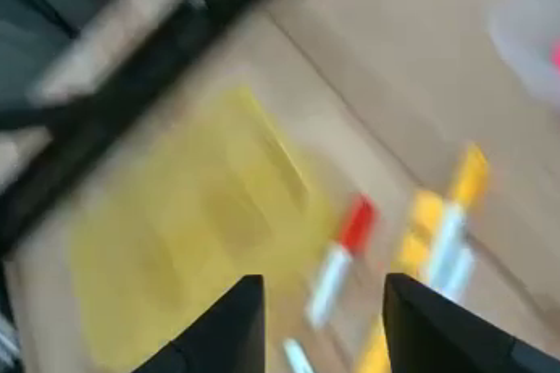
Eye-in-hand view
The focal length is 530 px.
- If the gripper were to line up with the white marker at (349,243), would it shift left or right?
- right
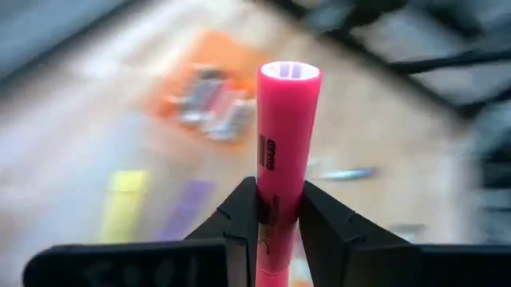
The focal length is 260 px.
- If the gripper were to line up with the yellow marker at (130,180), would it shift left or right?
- left
